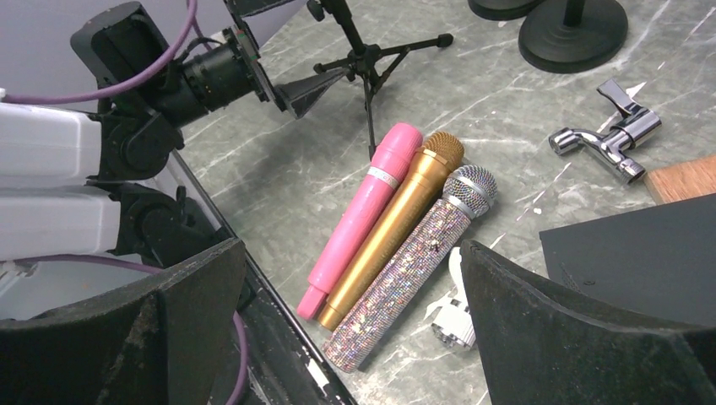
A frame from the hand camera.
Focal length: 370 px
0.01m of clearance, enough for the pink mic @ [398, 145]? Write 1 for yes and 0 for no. 0
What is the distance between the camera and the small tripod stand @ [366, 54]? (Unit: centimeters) 42.8cm, roughly.
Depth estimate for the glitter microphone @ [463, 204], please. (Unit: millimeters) The camera is 345mm from the glitter microphone @ [463, 204].
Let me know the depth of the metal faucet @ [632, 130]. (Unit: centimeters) 33.3cm, roughly.
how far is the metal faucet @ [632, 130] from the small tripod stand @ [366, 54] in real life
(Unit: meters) Around 0.283m.
